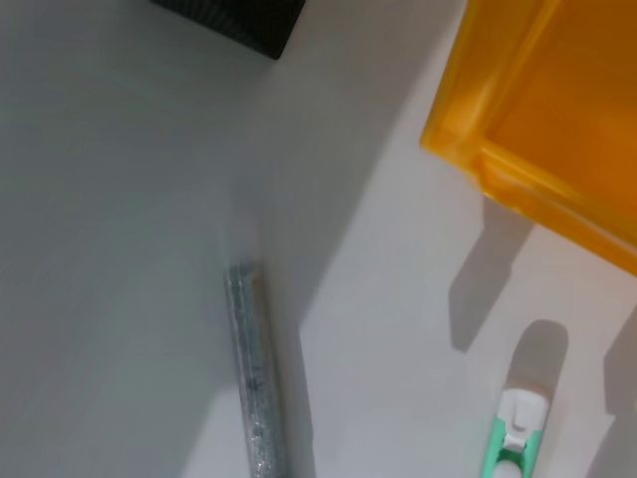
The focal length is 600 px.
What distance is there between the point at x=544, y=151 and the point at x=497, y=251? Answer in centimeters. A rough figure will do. Around 4 cm
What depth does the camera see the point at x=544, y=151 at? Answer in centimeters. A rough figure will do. Around 20 cm
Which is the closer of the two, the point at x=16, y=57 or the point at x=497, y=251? The point at x=497, y=251
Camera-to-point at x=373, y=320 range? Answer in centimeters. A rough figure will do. Around 22 cm
